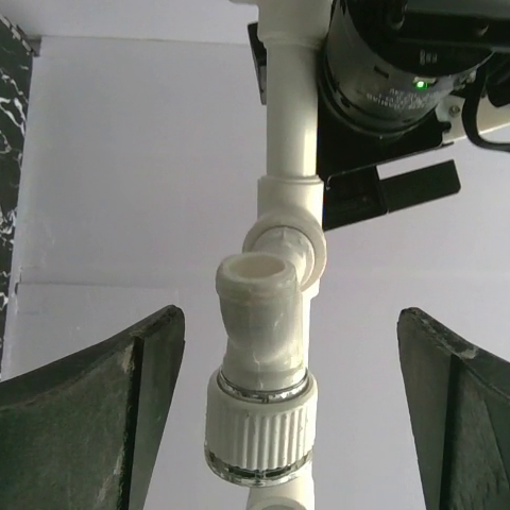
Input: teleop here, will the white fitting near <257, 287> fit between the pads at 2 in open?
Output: Yes
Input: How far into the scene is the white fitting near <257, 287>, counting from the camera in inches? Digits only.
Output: 5.2
